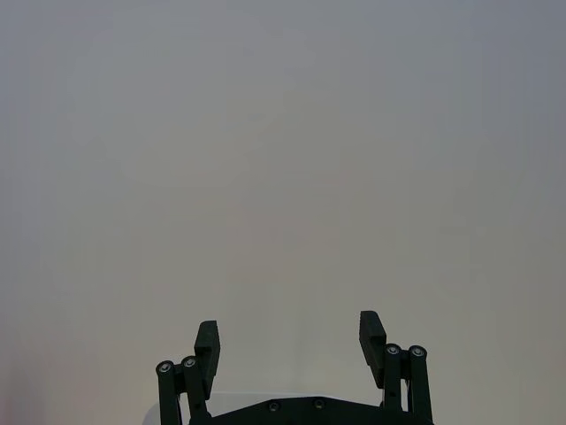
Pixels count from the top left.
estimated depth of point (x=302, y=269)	13.7 inches
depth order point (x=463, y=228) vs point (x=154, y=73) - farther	point (x=463, y=228)
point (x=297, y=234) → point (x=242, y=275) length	2.7 inches
